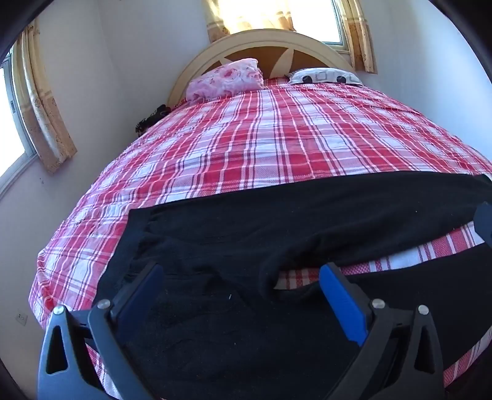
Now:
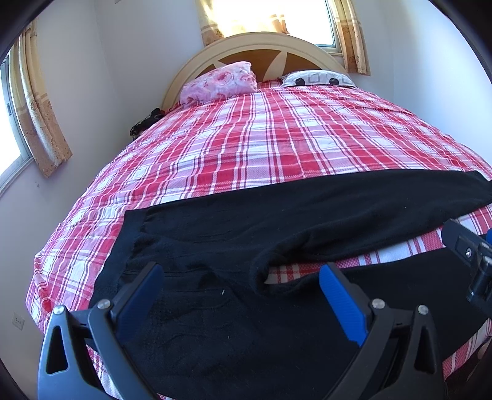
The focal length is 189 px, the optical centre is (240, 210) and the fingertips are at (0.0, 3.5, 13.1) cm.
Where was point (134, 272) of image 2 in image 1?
[137, 273]
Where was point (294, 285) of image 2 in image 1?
[304, 292]
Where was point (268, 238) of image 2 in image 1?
[277, 240]
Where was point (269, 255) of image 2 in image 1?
[278, 259]
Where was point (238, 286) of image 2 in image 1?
[246, 291]
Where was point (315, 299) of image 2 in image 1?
[322, 305]
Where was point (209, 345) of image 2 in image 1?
[215, 351]
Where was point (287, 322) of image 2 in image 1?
[295, 328]
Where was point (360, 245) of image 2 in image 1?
[371, 250]
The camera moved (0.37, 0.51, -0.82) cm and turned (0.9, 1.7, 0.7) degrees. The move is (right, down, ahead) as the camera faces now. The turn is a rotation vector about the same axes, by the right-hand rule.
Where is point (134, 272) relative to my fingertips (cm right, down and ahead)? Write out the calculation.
Same point in image 1: (137, 273)
Lens distortion: too large to triangulate
Estimated depth ≈ 22.3 cm
Right of the camera ≈ -14.9 cm
Down from the camera ≈ 8.7 cm
Offset = (right, down, depth) - fingertips = (-14.9, 8.7, 22.3) - (0.0, 3.5, 13.1) = (-14.9, 5.2, 9.2) cm
Between the fingers? no
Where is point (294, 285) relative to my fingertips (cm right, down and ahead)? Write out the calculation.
Same point in image 1: (304, 292)
Lens distortion: too large to triangulate
Estimated depth ≈ 15.8 cm
Right of the camera ≈ 4.9 cm
Down from the camera ≈ 6.9 cm
Offset = (right, down, depth) - fingertips = (4.9, 6.9, 15.8) - (0.0, 3.5, 13.1) = (4.9, 3.4, 2.7) cm
Between the fingers? no
